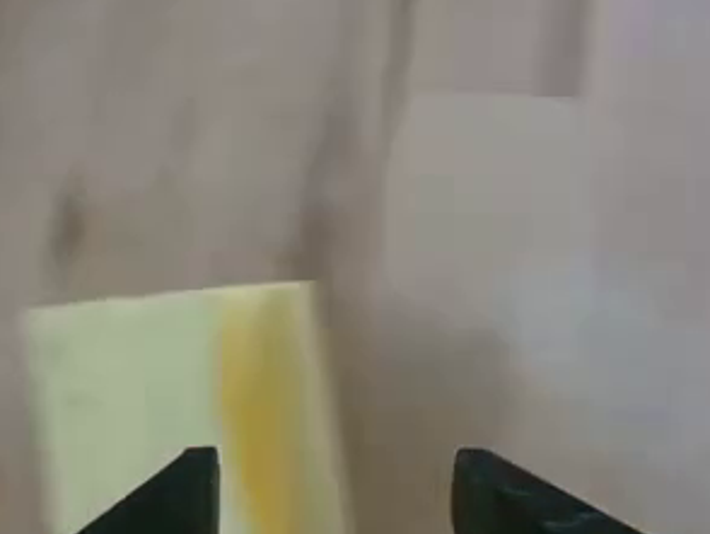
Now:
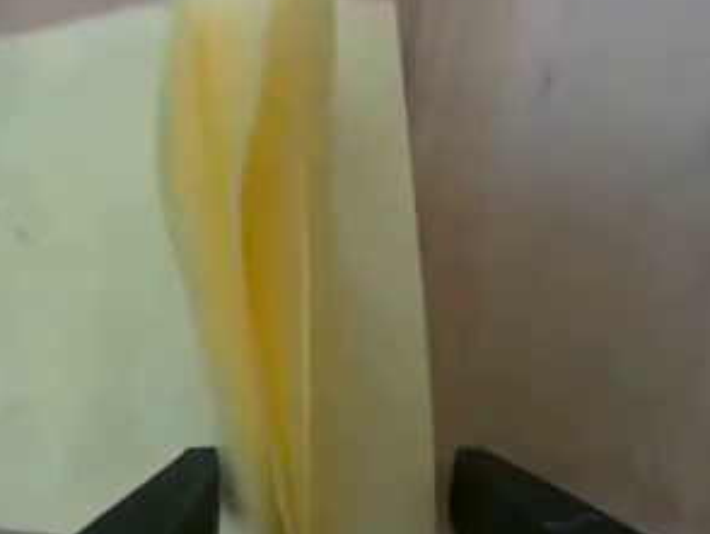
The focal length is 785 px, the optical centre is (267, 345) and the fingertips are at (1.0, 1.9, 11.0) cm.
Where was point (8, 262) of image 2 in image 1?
[95, 431]
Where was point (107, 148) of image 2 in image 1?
[159, 364]
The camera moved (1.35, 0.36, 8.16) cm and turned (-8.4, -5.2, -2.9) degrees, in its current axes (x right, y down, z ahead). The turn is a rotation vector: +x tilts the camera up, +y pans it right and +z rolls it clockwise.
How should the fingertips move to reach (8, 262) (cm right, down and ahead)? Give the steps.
Same point in image 1: (95, 431)
Lens distortion: small
Corrected for the turn = (95, 431) rotated by (8.4, 5.2, 2.9) degrees = (168, 308)
Disparity in x = 168 - 8 = 160 px
Pixels from centre = 168 - 267 = -99 px
Depth = (focal length * move right - pixels from centre * move ahead) / disparity = (785 * 1.35 - (-99) * 8.16) / 160 = (1059.75 - (-807.84)) / 160 = 1867.59 / 160 = 11.7 cm
Right of the camera = (x - centre x) * depth / focal length = (8 - 267) * 11.7 / 785 = -3.9 cm
Down from the camera = (y - centre y) * depth / focal length = (262 - 345) * 11.7 / 785 = -1.2 cm
Offset = (right, down, depth) - fingertips = (-3.9, -1.2, 11.7) - (1.0, 1.9, 11.0) = (-4.9, -3.1, 0.7) cm
Would the fingertips close on that exact spot? no
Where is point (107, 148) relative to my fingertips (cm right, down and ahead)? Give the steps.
Same point in image 1: (159, 364)
Lens distortion: small
Corrected for the turn = (159, 364) rotated by (8.4, 5.2, 2.9) degrees = (233, 245)
Disparity in x = 233 - 107 = 126 px
Pixels from centre = 233 - 267 = -34 px
Depth = (focal length * move right - pixels from centre * move ahead) / disparity = (785 * 1.35 - (-34) * 8.16) / 126 = (1059.75 - (-277.44)) / 126 = 1337.19 / 126 = 10.6 cm
Right of the camera = (x - centre x) * depth / focal length = (107 - 267) * 10.6 / 785 = -2.2 cm
Down from the camera = (y - centre y) * depth / focal length = (148 - 345) * 10.6 / 785 = -2.7 cm
Offset = (right, down, depth) - fingertips = (-2.2, -2.7, 10.6) - (1.0, 1.9, 11.0) = (-3.2, -4.6, -0.4) cm
Would the fingertips close on that exact spot? no
